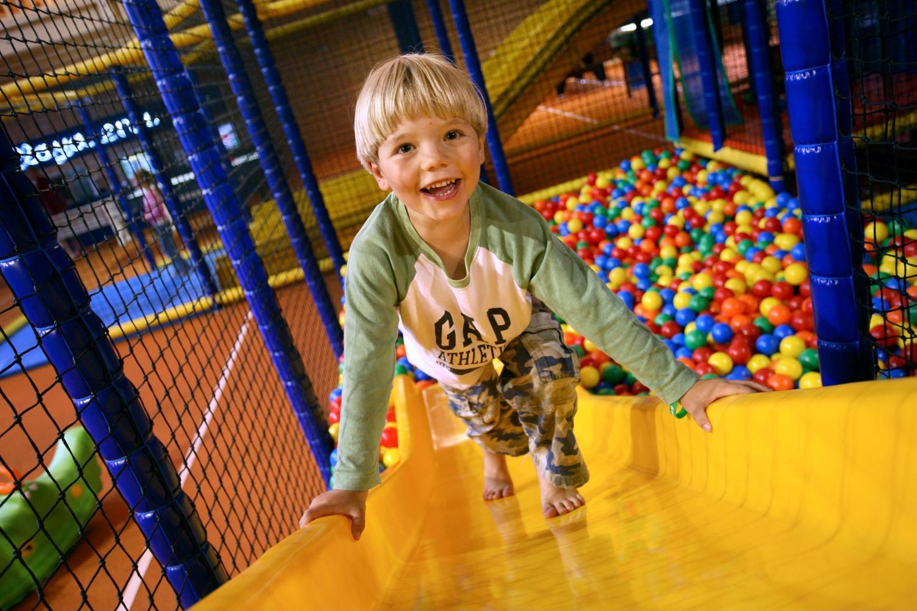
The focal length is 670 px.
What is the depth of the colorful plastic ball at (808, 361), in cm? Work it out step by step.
Edges: (808, 348), (808, 371)
True span: about 7.1 cm
Span in pixels = 371 - 348 = 23 px
Distance from the camera = focal length * true span / span in pixels = 670 * 7.1 / 23 = 206.8 cm
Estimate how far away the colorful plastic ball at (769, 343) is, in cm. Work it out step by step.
Edges: (755, 344), (779, 344)
True span: about 8.0 cm
Span in pixels = 779 - 755 = 24 px
Distance from the camera = focal length * true span / span in pixels = 670 * 8.0 / 24 = 223.3 cm
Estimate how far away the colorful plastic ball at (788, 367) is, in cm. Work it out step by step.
Edges: (773, 368), (802, 368)
True span: about 8.8 cm
Span in pixels = 802 - 773 = 29 px
Distance from the camera = focal length * true span / span in pixels = 670 * 8.8 / 29 = 203.3 cm
